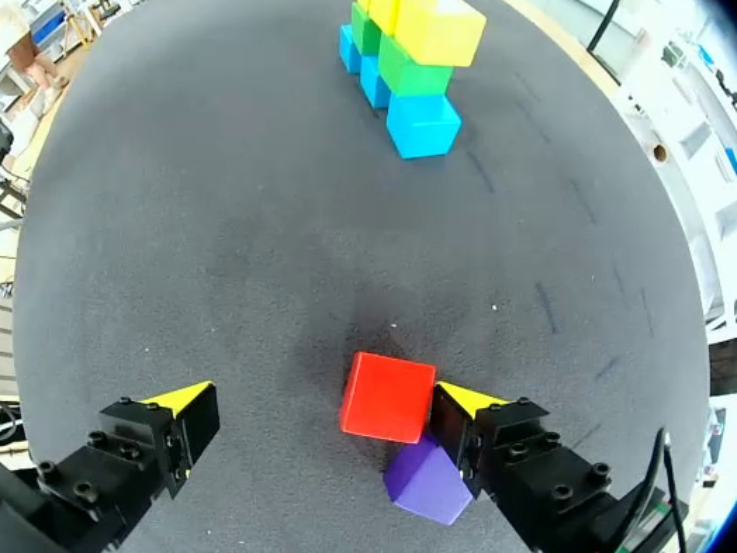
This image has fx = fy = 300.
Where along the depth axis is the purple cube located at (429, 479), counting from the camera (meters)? 0.091 m.
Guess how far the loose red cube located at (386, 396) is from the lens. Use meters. 0.100 m.
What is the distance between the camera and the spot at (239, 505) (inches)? 4.1 in.
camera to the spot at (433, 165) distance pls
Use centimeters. 16.4 cm.
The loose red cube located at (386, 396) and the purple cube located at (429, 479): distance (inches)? 1.5 in.
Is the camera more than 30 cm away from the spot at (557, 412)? Nope.
